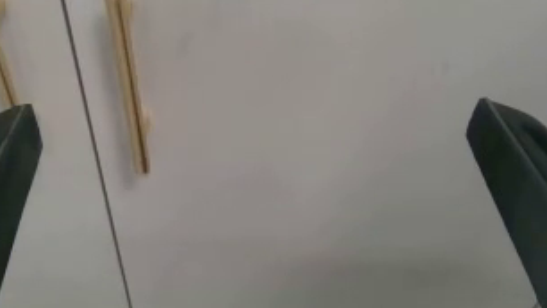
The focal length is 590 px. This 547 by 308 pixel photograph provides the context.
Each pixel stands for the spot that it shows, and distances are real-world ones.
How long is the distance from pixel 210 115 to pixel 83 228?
16.8cm

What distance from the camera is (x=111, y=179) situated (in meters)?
0.429

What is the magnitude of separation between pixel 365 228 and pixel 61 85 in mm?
269

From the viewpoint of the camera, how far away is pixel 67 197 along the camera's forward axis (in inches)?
17.45

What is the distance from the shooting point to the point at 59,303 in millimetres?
563

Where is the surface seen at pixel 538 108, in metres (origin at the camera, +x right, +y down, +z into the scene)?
(0.174, -0.030, 0.401)

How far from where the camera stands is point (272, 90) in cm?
37.4

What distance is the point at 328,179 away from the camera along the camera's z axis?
0.443 m

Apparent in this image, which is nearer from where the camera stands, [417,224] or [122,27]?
[122,27]

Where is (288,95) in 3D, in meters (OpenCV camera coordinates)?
(0.009, -0.037, 0.378)

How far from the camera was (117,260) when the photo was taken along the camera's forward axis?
1.678 ft

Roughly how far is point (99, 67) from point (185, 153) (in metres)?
0.093

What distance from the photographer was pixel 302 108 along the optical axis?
1.268 feet

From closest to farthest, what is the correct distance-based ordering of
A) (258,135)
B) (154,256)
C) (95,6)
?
(95,6) → (258,135) → (154,256)

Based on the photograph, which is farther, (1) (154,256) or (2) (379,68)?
(1) (154,256)

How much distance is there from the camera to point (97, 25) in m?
0.327

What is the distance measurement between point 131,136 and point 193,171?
64 millimetres

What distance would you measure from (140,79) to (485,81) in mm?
217

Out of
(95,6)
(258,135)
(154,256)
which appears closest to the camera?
(95,6)

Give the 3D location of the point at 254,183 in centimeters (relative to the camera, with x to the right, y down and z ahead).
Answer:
(-1.5, 2.2, 44.2)

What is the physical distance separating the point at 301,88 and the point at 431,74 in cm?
8.1

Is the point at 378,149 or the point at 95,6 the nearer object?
the point at 95,6

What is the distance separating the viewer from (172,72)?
357 millimetres
